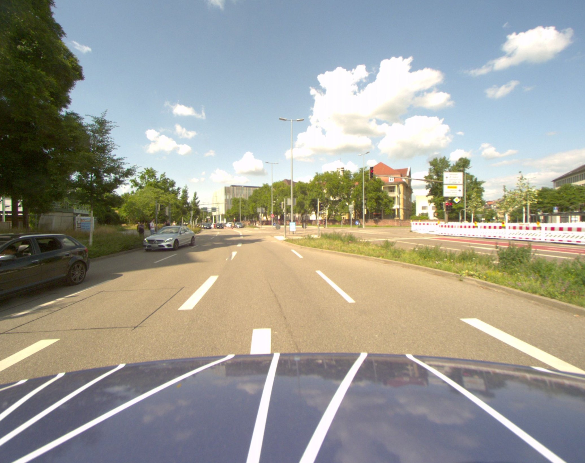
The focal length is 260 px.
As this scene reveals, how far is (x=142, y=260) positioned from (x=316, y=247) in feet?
28.3

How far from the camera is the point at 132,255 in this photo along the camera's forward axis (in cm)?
1376

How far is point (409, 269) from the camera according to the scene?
7984mm

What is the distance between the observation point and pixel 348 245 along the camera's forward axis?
47.9ft

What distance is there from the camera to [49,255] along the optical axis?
6.38m

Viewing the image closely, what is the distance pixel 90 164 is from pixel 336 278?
12.3m

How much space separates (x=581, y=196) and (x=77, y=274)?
120 meters

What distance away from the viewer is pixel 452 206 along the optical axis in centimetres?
7801

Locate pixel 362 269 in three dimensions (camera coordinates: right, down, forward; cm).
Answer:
(224, 121, 854)

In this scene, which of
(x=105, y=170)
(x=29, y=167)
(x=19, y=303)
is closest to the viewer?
(x=19, y=303)

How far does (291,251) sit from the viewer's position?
1371 centimetres

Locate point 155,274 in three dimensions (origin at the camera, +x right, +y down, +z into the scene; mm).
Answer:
(-4635, 1454, 8468)

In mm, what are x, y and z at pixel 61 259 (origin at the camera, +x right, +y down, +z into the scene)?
(-5820, 702, 6167)

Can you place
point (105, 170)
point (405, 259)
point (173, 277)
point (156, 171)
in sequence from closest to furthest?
point (173, 277) → point (405, 259) → point (105, 170) → point (156, 171)

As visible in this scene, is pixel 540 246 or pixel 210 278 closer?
pixel 210 278

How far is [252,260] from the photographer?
11013 millimetres

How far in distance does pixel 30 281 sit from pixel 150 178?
66.5 m

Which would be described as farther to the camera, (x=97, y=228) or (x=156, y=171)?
(x=156, y=171)

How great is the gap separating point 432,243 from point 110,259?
60.7 ft

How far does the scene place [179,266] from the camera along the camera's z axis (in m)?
9.94

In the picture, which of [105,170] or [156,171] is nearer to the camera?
[105,170]

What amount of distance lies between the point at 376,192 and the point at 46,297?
8093cm

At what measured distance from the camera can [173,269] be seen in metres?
9.49
